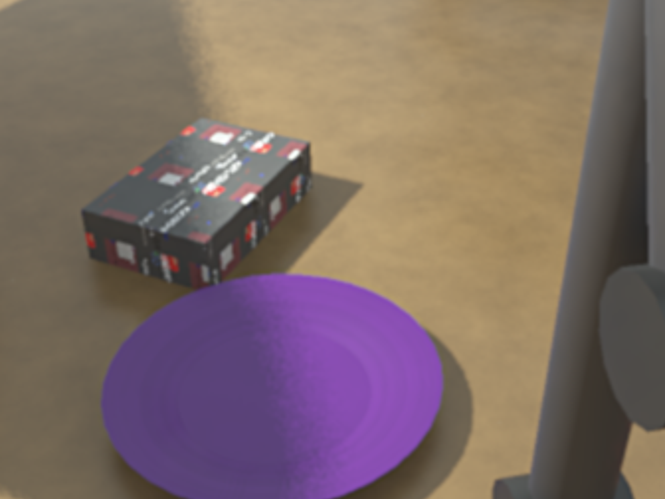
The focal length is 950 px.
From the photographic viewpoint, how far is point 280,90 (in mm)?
1166

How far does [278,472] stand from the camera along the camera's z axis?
2.142 ft

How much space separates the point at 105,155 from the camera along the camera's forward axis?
3.399 ft

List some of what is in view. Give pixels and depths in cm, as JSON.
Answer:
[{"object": "plate", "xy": [272, 391], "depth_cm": 72.3}, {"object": "box", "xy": [198, 202], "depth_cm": 85.0}]

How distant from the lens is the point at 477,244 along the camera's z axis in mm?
883

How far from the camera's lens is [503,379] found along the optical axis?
2.404ft

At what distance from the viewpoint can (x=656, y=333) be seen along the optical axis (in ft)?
0.93

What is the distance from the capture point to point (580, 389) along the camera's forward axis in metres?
0.38

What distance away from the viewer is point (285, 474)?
0.65 m
